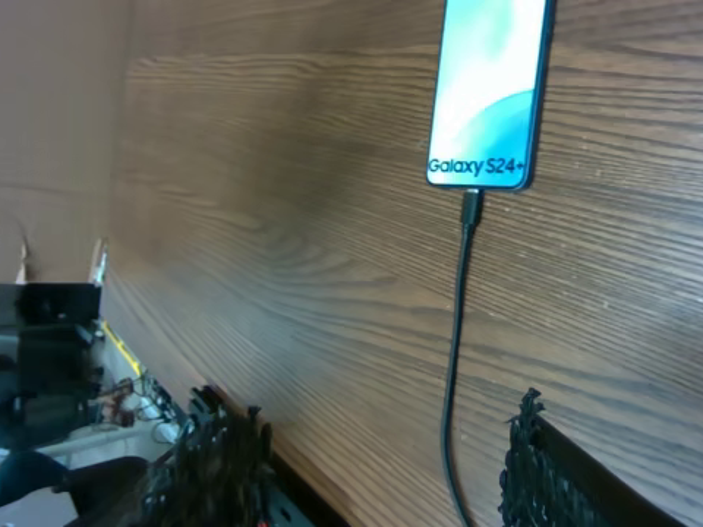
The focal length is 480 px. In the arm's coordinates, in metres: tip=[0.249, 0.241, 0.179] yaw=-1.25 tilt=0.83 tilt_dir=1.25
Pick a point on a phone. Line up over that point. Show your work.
Phone: pixel (497, 30)
Going straight down, the gripper lands at: (640, 341)
Offset right in the image ≈ -0.074 m
Offset up in the image ≈ 0.180 m
Image right, in the arm's axes = (cos(yaw), sin(yaw)) = (cos(-1.25), sin(-1.25)) = (0.315, -0.949)
Image up, in the arm's axes = (-sin(yaw), cos(yaw)) = (0.949, 0.315)
Move = offset right × image right + offset up × image up = -0.074 × (0.315, -0.949) + 0.180 × (0.949, 0.315) = (0.148, 0.127) m
New position = tip + move = (0.249, 0.241) + (0.148, 0.127) = (0.397, 0.368) m
Distance to move = √(0.148² + 0.127²) = 0.195 m
Lined up before moving (within 0.02 m)? 0.195 ≥ 0.02, so no
